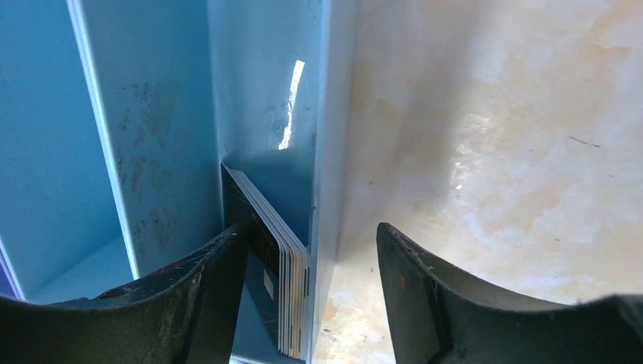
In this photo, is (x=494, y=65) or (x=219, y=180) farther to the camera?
(x=219, y=180)

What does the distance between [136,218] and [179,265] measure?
1.73 inches

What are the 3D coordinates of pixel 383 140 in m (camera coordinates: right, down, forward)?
(0.030, -0.021, 0.160)

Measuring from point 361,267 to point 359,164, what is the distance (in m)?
0.063

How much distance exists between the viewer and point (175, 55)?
5.35 inches

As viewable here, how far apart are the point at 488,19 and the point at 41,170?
20.9 cm

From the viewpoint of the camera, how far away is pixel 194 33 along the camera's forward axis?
0.147 m

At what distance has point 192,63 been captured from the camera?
14.8cm

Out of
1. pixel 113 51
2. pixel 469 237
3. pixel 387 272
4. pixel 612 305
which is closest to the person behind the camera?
pixel 612 305

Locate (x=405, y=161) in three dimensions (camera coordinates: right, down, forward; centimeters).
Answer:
(4.1, -1.1, 16.1)

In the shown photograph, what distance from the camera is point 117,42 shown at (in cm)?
10.5

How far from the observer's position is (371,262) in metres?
0.189

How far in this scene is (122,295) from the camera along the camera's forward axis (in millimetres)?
70

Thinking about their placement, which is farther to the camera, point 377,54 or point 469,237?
point 469,237

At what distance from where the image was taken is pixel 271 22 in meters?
0.152

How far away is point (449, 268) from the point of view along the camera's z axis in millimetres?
94

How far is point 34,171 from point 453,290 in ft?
0.595
